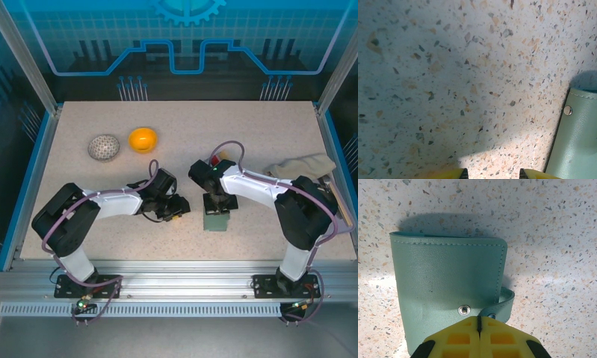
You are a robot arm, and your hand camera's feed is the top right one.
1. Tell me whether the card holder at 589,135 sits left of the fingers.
No.
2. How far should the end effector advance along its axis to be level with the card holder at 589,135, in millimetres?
44mm from the fingertips.
